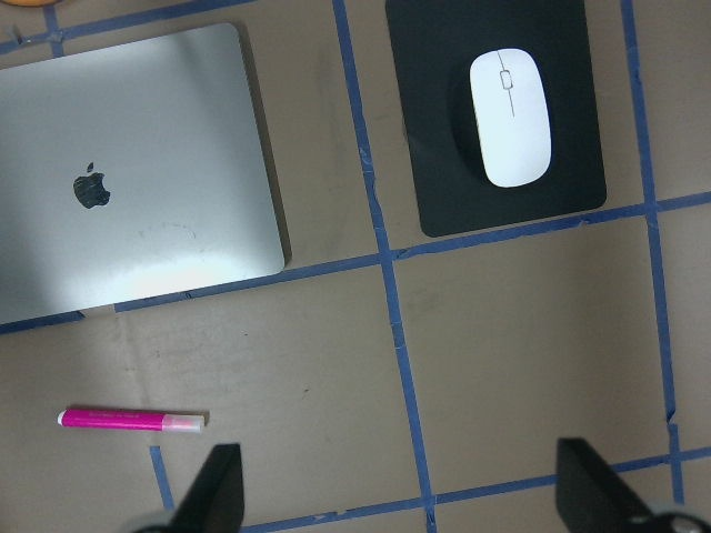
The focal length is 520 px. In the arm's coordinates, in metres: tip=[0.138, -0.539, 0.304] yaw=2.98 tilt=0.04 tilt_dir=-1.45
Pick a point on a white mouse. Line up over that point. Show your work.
White mouse: pixel (504, 78)
Going straight down, the gripper lands at: (375, 304)
Offset right in the image ≈ 0.107 m
Offset up in the image ≈ 0.188 m
Image right, in the arm's axes = (cos(yaw), sin(yaw)) = (cos(2.98), sin(2.98)) = (-0.987, 0.161)
Image up, in the arm's axes = (-sin(yaw), cos(yaw)) = (-0.161, -0.987)
Move = offset right · image right + offset up · image up = 0.107 · (-0.987, 0.161) + 0.188 · (-0.161, -0.987) = (-0.136, -0.168) m
New position = tip + move = (0.138, -0.539) + (-0.136, -0.168) = (0.002, -0.707) m
Distance to move = √((-0.136)² + (-0.168)²) = 0.216 m
Already lined up (within 0.02 m)? 0.216 ≥ 0.02, so no
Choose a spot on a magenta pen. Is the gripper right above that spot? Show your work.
Magenta pen: pixel (141, 421)
Going straight down, the gripper lands at: (375, 304)
Offset right in the image ≈ -0.218 m
Offset up in the image ≈ -0.104 m
Image right, in the arm's axes = (cos(yaw), sin(yaw)) = (cos(2.98), sin(2.98)) = (-0.987, 0.161)
Image up, in the arm's axes = (-sin(yaw), cos(yaw)) = (-0.161, -0.987)
Move = offset right · image right + offset up · image up = -0.218 · (-0.987, 0.161) + (-0.104) · (-0.161, -0.987) = (0.232, 0.068) m
New position = tip + move = (0.138, -0.539) + (0.232, 0.068) = (0.370, -0.471) m
Distance to move = √(0.232² + 0.068²) = 0.242 m
Lined up (within 0.02 m)? 0.242 ≥ 0.02, so no
